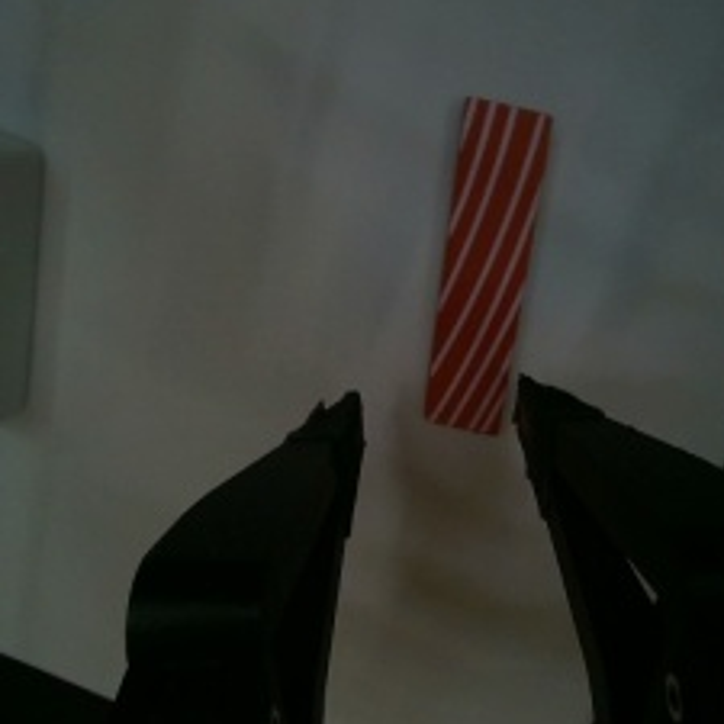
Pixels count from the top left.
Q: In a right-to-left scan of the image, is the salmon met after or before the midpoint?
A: before
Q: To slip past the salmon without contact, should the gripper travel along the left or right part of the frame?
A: left
